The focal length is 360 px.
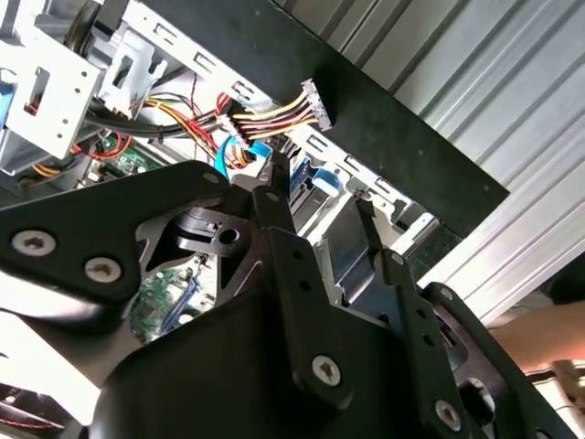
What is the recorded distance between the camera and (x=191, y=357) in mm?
61

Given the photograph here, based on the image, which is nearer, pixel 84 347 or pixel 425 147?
pixel 84 347

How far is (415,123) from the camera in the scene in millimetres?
183

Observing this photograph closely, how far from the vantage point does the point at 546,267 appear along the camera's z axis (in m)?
0.42

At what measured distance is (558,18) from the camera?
1.016ft

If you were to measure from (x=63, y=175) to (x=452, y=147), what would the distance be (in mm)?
379

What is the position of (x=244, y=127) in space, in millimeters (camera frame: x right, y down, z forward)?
(-24, -47, 189)

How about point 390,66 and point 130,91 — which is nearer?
point 130,91

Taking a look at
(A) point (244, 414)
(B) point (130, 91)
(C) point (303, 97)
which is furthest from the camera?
(B) point (130, 91)

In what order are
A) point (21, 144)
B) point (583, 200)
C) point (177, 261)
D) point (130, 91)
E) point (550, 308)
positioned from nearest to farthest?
point (177, 261), point (21, 144), point (130, 91), point (583, 200), point (550, 308)

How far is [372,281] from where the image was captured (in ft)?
0.38

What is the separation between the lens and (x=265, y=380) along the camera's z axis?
0.06 meters

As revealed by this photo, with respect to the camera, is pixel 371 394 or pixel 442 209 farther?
pixel 442 209

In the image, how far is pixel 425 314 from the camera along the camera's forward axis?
0.307ft

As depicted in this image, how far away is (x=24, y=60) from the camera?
0.19m

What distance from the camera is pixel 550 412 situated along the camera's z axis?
0.284 ft

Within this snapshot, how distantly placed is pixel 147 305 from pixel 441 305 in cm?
41.3

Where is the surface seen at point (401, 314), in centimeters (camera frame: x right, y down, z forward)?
(2.8, 2.4, 9.1)

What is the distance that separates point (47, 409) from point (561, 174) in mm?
563

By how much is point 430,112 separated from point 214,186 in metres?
0.30

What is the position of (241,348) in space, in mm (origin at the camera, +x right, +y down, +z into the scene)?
(-9, 24, 67)

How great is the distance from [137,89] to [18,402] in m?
0.31

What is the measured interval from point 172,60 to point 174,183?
279 millimetres
